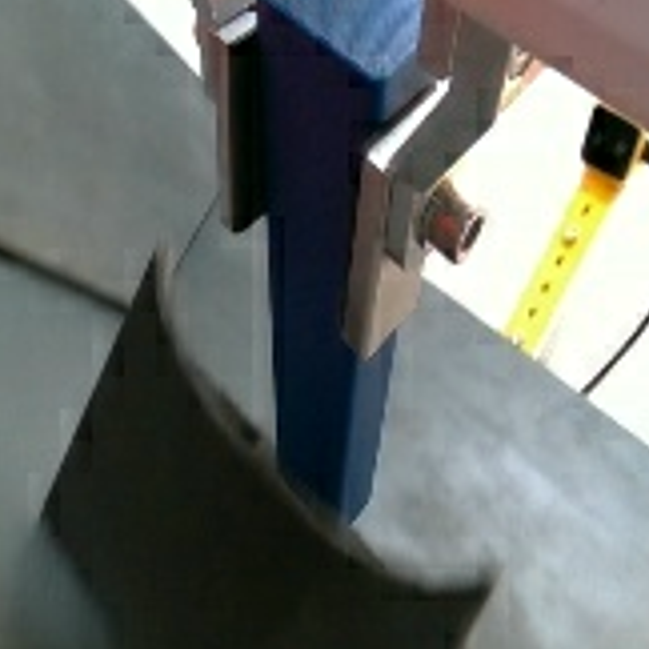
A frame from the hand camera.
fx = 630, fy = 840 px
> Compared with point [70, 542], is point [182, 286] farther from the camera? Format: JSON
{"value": true}
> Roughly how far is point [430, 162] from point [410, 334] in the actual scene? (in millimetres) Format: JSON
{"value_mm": 388}
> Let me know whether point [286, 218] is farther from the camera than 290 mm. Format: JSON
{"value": false}
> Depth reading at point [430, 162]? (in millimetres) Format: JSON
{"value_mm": 111}
